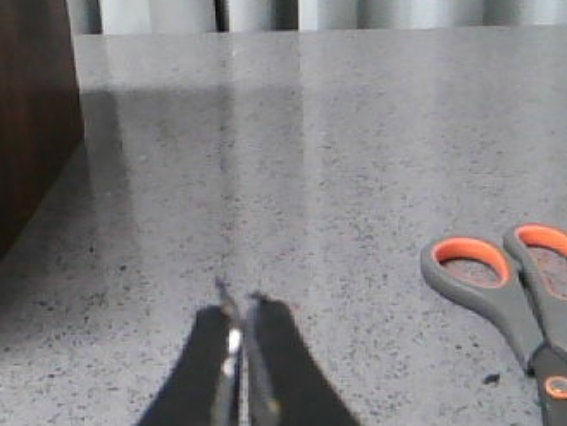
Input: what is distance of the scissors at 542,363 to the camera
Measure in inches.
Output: 13.0
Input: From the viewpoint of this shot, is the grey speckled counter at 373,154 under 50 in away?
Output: yes
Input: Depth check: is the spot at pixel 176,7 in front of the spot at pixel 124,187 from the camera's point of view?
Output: no
